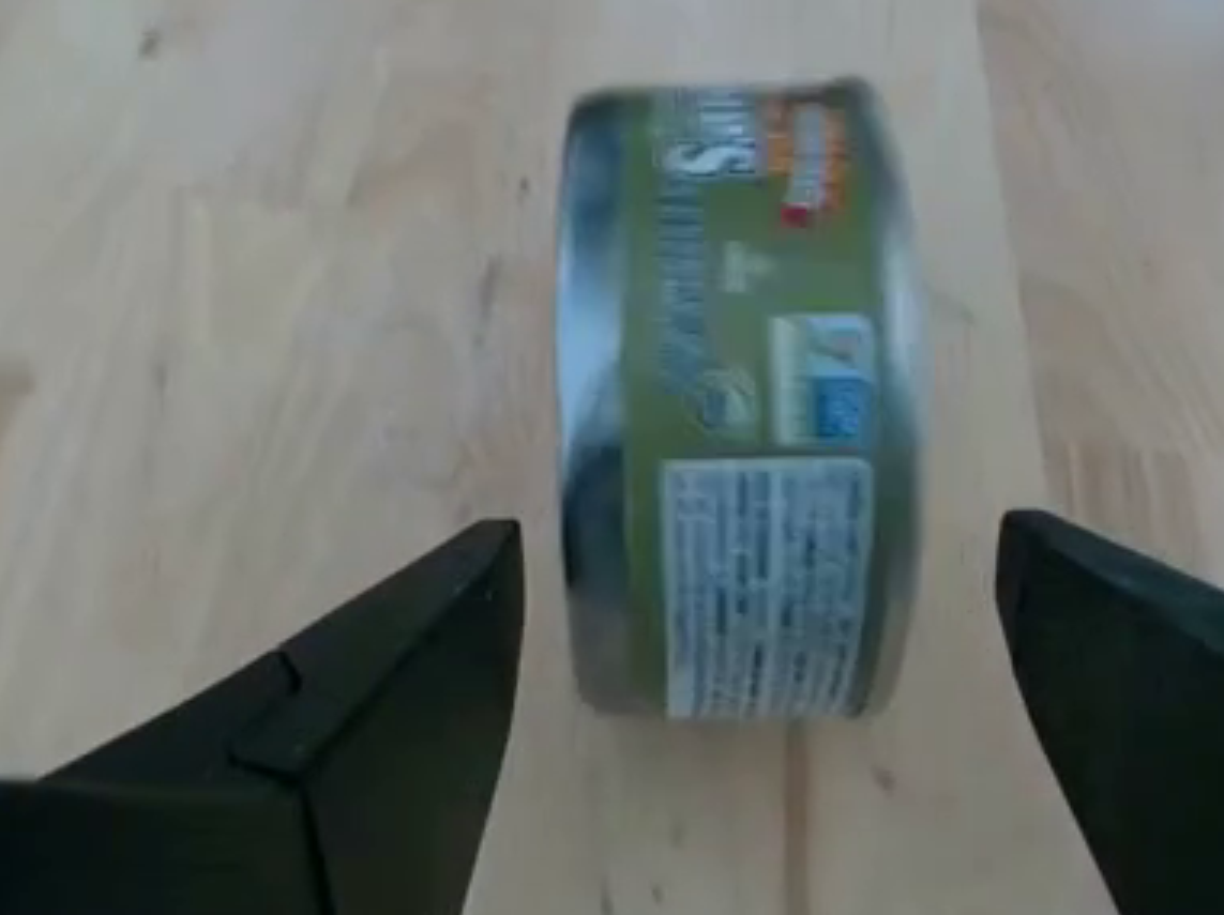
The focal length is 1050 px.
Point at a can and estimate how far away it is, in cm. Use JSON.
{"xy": [740, 313], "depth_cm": 11.0}
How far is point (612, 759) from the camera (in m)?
0.156
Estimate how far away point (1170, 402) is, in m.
0.198
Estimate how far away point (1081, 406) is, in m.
0.196
